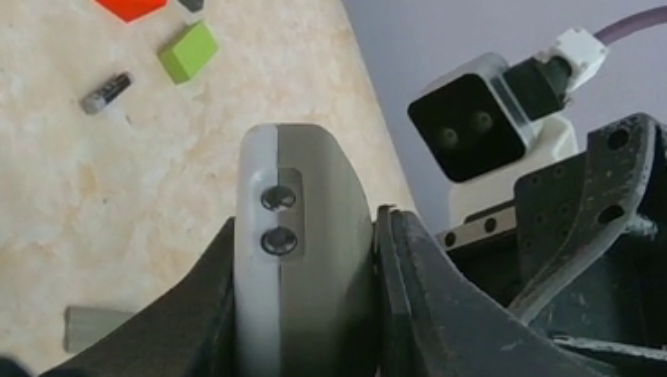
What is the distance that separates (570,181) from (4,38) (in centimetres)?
30.9

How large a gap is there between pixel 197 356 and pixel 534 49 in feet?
2.52

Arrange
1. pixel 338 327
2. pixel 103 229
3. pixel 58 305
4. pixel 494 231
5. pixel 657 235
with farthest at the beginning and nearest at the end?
pixel 103 229 > pixel 58 305 > pixel 494 231 > pixel 657 235 > pixel 338 327

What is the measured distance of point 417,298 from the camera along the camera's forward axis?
108 mm

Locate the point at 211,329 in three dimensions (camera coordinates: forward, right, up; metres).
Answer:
(0.094, -0.014, -0.017)

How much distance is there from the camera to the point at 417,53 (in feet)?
2.80

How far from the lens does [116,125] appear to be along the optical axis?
0.48 metres

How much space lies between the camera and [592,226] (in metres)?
0.22

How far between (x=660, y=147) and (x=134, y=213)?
32.2 centimetres

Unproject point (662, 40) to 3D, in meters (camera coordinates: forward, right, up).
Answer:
(0.750, 0.320, 0.144)

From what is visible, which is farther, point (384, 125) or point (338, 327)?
point (384, 125)

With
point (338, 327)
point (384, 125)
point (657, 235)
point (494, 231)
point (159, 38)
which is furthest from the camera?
point (384, 125)

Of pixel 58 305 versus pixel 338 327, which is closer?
pixel 338 327

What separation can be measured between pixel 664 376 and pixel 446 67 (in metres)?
0.66

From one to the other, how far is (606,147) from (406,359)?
0.550ft

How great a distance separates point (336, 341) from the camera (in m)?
0.11

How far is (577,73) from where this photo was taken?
12.09 inches

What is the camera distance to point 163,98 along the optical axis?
0.52 meters

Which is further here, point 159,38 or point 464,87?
point 159,38

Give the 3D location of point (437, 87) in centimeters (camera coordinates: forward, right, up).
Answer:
(31.1, 4.1, 4.1)

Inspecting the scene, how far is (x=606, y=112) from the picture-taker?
0.79 m

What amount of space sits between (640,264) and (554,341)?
53mm

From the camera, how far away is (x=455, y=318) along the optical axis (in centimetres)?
10.1
